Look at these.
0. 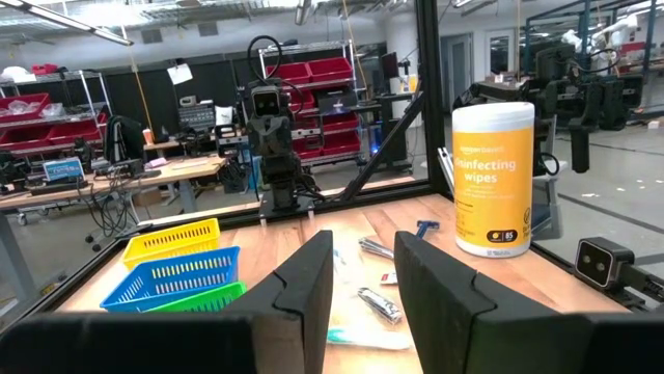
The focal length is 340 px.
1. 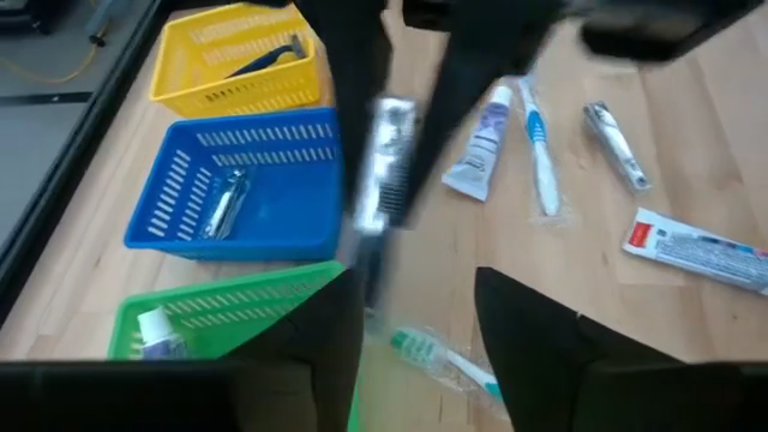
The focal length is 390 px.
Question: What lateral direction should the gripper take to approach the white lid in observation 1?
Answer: left

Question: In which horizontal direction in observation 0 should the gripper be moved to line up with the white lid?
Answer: right

